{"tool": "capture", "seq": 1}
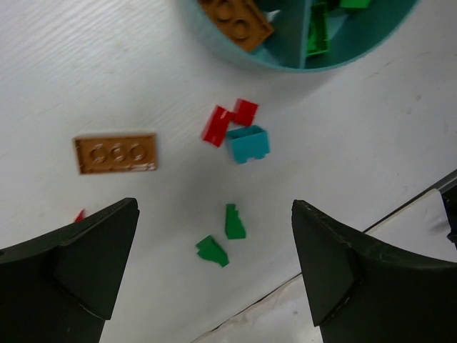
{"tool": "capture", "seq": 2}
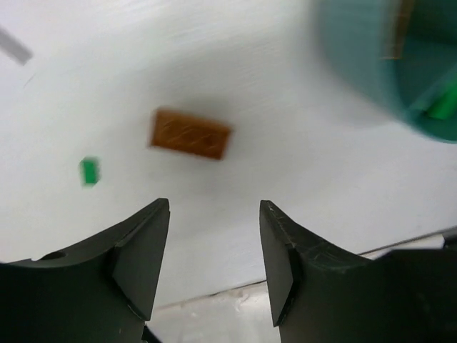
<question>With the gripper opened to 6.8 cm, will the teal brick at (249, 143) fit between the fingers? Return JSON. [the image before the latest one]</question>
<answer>{"estimate": true}</answer>
